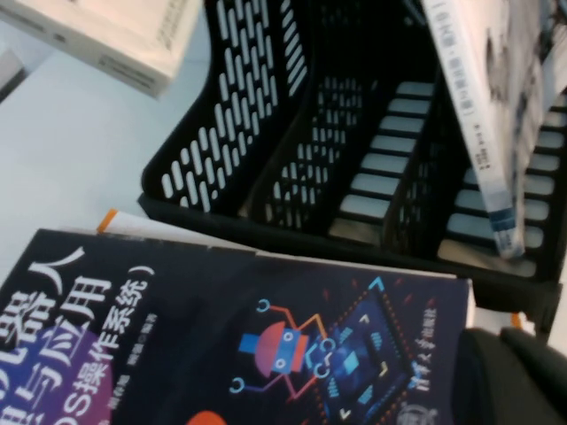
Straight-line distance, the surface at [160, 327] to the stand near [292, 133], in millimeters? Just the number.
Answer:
154
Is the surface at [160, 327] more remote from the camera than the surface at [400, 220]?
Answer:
no
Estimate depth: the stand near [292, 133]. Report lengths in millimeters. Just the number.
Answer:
343
